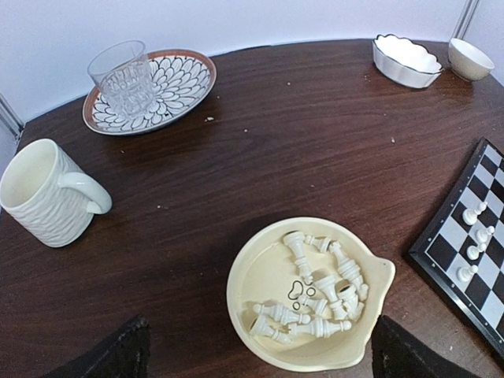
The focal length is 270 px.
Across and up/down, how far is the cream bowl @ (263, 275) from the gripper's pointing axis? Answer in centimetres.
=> Right by 0.1 cm, down by 7.0 cm.
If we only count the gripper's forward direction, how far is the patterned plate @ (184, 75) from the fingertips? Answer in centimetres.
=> Approximately 36.6 cm.
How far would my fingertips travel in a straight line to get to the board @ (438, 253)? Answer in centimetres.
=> Approximately 22.6 cm.
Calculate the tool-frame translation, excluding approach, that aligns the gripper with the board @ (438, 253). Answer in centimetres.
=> Right by 18.2 cm, down by 6.0 cm.
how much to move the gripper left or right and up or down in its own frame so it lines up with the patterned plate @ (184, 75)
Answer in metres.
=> Left by 0.125 m, up by 0.106 m.
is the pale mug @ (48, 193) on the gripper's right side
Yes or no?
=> No.
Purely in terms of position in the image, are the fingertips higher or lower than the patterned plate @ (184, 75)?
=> Lower.
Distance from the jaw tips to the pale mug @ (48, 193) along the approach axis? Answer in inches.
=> Approximately 4.6 in.
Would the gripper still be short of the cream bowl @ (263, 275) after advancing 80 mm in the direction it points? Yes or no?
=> Yes.
